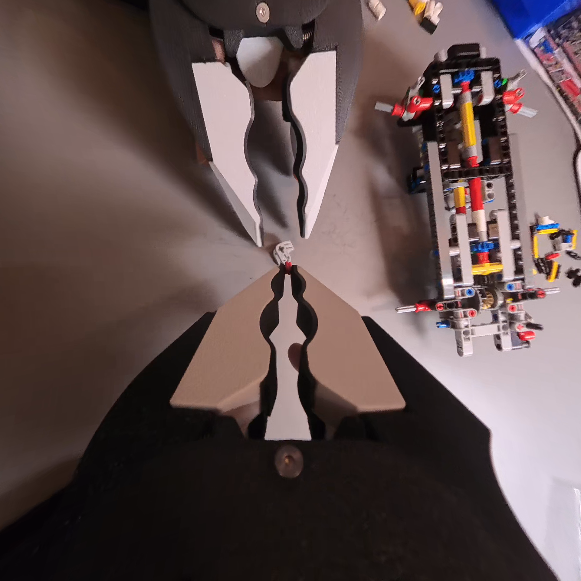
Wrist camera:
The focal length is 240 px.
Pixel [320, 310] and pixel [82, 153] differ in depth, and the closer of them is pixel [320, 310].
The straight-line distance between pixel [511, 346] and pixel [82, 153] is 34.7 cm.
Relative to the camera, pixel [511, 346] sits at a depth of 19.3 cm.
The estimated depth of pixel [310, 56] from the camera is 11.8 cm.
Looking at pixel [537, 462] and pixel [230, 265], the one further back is pixel [537, 462].
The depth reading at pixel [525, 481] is 22.9 cm.
